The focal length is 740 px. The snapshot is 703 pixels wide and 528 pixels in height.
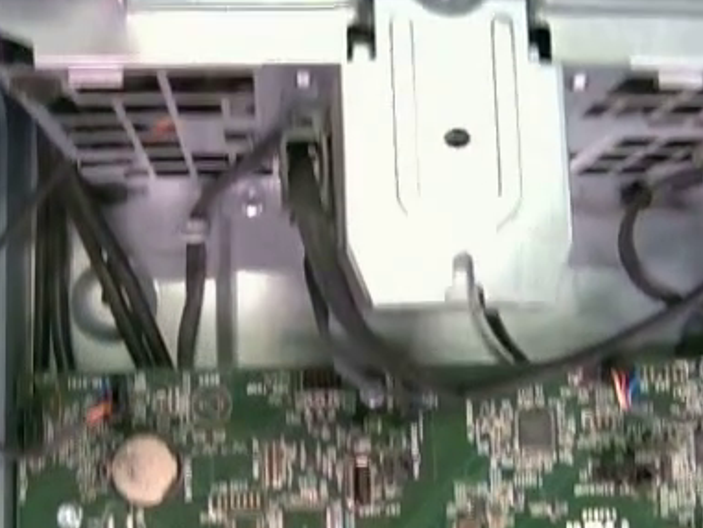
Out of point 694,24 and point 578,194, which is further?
point 578,194

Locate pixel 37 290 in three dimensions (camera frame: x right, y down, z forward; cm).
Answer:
(-10.3, 0.9, 23.5)

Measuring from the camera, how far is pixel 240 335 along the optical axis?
0.793 feet

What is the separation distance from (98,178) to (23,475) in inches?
3.79

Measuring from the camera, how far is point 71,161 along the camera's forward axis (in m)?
0.215

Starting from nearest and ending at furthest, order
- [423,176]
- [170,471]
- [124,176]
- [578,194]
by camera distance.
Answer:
[423,176], [170,471], [124,176], [578,194]

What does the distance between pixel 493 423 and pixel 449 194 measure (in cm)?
10.2

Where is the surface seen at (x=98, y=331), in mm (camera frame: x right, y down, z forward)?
(-84, 22, 238)

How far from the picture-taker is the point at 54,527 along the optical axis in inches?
8.28

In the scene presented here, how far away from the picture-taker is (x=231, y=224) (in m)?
0.248

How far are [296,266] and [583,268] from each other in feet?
0.324

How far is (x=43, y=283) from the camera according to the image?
0.772 feet

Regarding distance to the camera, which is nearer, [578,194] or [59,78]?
[59,78]

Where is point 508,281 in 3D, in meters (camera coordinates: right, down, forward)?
(0.032, 0.004, 0.155)

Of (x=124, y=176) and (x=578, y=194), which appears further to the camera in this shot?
(x=578, y=194)

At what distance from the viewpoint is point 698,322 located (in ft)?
0.842

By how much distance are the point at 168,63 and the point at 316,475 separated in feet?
0.423

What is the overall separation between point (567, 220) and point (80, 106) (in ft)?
0.383

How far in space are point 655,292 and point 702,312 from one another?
34 mm

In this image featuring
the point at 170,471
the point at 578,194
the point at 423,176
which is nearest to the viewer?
the point at 423,176

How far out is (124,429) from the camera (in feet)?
0.714

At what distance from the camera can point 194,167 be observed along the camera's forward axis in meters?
0.230

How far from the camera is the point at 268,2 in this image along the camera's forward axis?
16.1 centimetres
